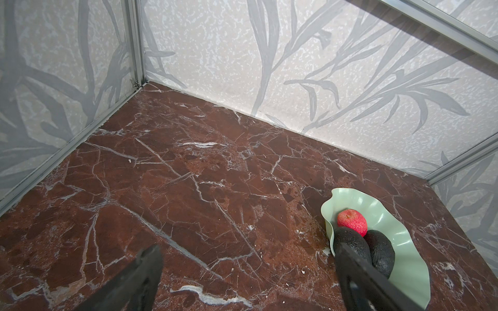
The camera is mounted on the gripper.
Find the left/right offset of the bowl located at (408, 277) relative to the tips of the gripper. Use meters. 0.324 meters right
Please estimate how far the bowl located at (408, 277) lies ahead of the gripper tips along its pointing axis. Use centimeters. ~14.3 centimeters
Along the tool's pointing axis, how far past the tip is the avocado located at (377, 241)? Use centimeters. ~18.5 centimeters
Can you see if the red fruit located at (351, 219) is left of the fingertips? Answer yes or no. no
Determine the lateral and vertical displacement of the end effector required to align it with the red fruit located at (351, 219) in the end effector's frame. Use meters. 0.232 meters right / 0.203 meters down
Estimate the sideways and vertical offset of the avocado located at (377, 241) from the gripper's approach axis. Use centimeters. 27.4 centimeters right / 22.7 centimeters down
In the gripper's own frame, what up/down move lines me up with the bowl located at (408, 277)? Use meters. 0.274 meters down
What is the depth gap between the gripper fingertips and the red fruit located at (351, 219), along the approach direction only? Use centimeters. ~21.9 centimeters
